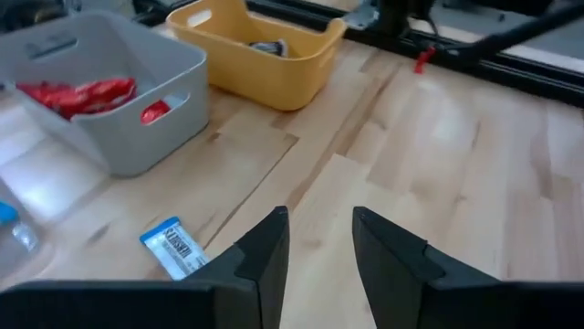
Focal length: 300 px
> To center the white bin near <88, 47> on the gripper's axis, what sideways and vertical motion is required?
10.5 inches to the left and 2.8 inches up
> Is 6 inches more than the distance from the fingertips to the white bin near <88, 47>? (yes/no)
no
